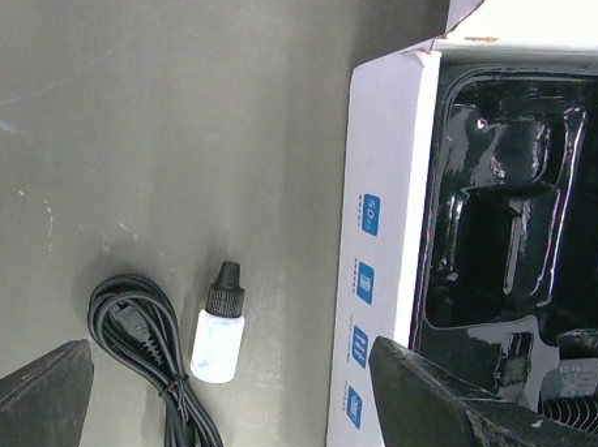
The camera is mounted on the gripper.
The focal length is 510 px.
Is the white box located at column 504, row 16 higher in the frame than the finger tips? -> yes
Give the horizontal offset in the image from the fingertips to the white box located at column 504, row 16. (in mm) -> right by 84 mm
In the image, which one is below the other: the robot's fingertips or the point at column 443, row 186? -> the robot's fingertips
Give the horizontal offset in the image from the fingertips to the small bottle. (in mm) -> left by 4 mm
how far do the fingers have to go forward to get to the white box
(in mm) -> roughly 84 mm
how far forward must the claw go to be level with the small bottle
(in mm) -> roughly 51 mm
